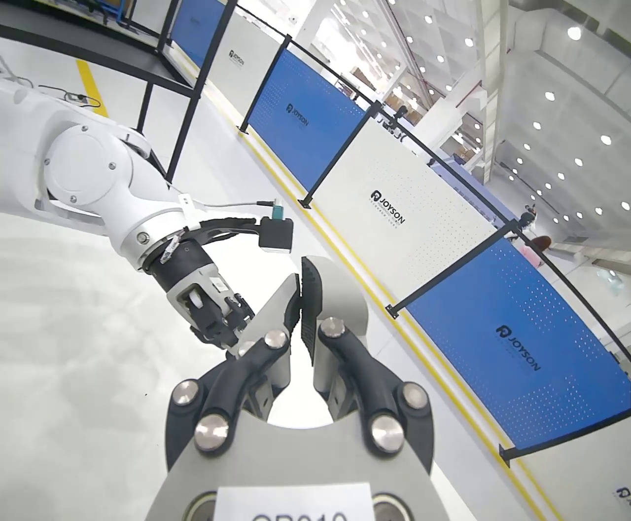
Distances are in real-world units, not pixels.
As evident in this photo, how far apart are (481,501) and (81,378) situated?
2182 mm

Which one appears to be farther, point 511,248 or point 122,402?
point 511,248

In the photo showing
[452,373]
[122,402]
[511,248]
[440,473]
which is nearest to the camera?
[122,402]

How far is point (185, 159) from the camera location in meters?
1.577

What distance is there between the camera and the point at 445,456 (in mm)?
1435

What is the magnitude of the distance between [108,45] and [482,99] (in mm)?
5540

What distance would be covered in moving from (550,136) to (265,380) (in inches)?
255.10

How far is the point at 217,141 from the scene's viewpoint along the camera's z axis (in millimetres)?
1971

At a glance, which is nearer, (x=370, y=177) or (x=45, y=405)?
(x=45, y=405)

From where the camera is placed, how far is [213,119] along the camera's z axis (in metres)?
2.185

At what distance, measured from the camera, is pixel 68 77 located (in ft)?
4.471

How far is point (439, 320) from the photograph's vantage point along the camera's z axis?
1879 millimetres

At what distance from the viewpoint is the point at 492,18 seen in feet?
9.083

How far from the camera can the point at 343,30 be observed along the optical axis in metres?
4.682

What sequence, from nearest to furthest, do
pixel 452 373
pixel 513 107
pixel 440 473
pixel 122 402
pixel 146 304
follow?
pixel 122 402, pixel 146 304, pixel 440 473, pixel 452 373, pixel 513 107

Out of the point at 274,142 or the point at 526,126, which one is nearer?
the point at 274,142

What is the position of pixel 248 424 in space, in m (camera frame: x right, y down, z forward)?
(-0.015, 0.041, 0.061)

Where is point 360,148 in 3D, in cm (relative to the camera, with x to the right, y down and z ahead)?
(41.9, -88.4, 184.9)

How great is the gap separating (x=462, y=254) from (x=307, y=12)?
4947 mm

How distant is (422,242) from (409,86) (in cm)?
532.0

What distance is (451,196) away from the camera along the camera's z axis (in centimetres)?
164.9

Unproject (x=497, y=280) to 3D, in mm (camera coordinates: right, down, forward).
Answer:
(1346, 133, 1637)

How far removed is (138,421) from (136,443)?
2.3 cm
